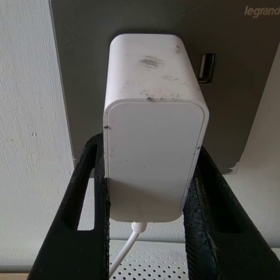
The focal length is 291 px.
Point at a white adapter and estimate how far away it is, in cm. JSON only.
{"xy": [155, 148], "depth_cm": 9.3}
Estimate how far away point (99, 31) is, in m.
0.116
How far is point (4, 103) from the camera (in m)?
0.152
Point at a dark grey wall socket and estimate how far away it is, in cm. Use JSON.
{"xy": [233, 103], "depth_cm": 13.8}
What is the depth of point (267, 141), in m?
0.168
